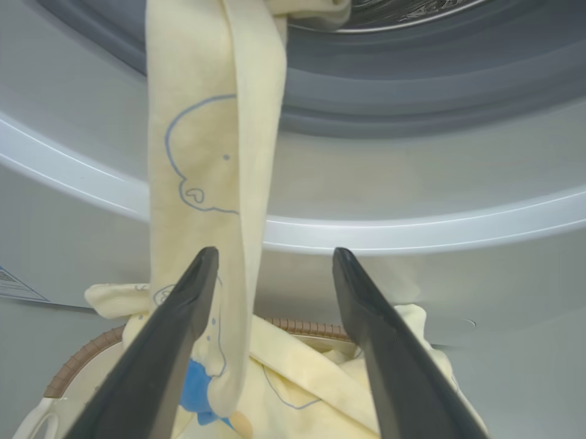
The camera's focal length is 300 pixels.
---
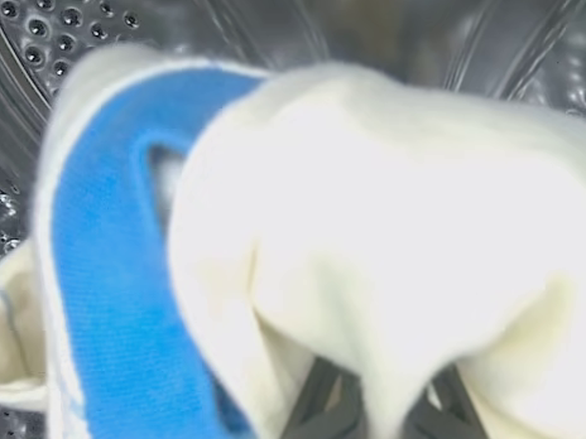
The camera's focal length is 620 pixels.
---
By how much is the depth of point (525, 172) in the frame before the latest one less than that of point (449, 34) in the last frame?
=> 6.2 inches
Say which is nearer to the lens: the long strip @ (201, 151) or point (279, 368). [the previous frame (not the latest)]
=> The long strip @ (201, 151)
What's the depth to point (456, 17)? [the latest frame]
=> 12.4 inches
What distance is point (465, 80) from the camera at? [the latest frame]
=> 13.1 inches
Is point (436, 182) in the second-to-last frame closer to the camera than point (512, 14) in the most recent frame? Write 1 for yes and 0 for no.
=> 1
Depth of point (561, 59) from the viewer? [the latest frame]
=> 12.7 inches
